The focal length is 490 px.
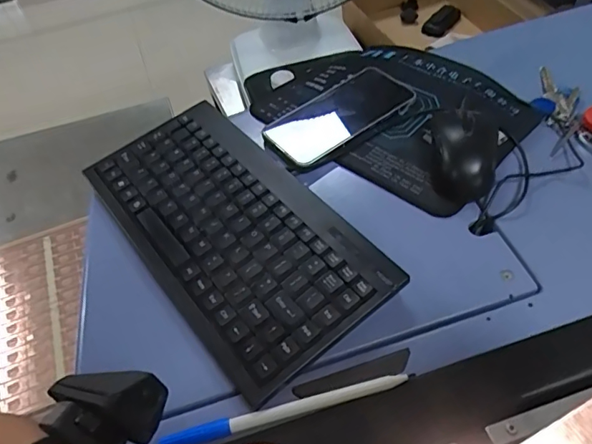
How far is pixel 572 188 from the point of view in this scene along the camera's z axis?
1.464 ft

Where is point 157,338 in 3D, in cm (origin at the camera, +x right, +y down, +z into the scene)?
(-12.8, 10.7, 45.3)

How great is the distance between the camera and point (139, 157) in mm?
477

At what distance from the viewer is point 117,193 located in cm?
45.0

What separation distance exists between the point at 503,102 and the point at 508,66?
68mm

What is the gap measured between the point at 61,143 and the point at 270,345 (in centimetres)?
76.2

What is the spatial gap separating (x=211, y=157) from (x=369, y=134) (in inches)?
6.39

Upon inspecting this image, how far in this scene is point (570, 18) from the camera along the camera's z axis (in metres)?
0.595

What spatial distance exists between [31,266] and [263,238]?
1.806 feet

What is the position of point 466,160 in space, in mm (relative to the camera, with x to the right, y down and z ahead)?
(153, -55, 436)

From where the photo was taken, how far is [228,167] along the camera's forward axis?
0.452 meters

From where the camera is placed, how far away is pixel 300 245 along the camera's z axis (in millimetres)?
389

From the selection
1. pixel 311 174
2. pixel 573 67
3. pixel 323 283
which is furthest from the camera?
pixel 573 67

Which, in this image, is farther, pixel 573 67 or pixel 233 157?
pixel 573 67

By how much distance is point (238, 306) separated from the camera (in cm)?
36.5

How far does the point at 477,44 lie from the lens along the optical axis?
571 mm

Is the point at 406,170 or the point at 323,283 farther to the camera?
the point at 406,170

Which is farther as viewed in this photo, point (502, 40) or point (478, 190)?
point (502, 40)

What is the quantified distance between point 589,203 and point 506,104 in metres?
0.142

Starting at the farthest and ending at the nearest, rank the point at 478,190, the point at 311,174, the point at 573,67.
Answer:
the point at 573,67, the point at 311,174, the point at 478,190

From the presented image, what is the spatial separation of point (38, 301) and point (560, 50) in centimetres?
79.5

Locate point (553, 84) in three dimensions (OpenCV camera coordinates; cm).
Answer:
(29.5, -15.7, 55.4)

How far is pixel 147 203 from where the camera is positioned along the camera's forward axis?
0.437m
